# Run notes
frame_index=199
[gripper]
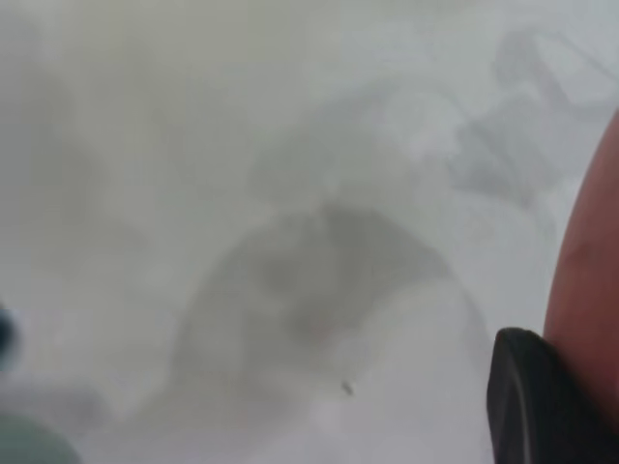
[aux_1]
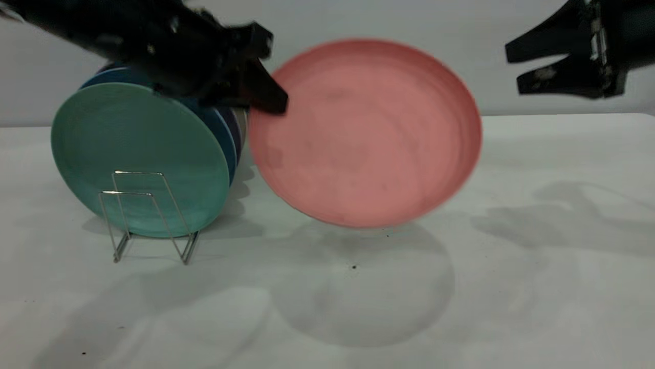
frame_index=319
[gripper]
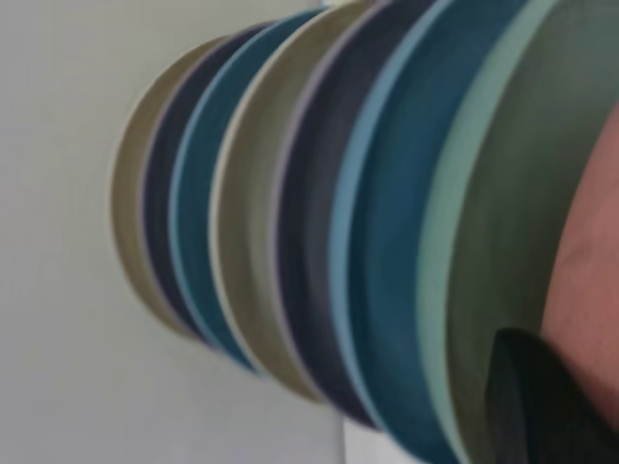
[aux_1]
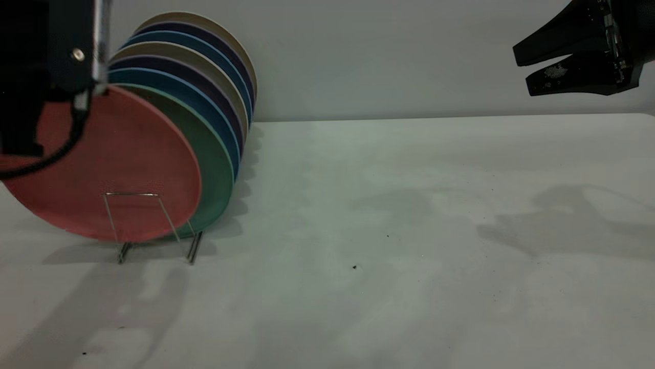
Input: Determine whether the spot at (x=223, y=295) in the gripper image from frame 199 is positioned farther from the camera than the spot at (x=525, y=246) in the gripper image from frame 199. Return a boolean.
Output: False
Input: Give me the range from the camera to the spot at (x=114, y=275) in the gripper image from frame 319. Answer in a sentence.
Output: It's roughly 43.5 centimeters from the lens.
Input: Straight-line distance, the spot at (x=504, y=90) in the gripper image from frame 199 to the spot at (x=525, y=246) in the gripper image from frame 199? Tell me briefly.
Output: Looks like 12.6 centimeters.
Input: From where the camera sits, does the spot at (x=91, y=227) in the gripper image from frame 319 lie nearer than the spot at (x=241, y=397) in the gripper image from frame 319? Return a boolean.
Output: True
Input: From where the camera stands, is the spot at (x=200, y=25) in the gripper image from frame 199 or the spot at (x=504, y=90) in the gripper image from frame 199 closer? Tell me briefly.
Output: the spot at (x=200, y=25) in the gripper image from frame 199
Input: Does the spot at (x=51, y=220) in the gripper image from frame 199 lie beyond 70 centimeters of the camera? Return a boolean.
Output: False
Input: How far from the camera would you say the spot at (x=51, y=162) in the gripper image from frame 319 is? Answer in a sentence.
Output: The camera is 40.8 centimeters from the spot at (x=51, y=162) in the gripper image from frame 319.
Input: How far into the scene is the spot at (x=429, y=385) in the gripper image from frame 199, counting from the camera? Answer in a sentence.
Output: The depth is 35.0 centimeters.
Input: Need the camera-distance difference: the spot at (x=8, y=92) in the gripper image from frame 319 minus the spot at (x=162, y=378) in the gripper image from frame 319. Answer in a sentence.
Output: Depth difference is -6.5 centimeters.
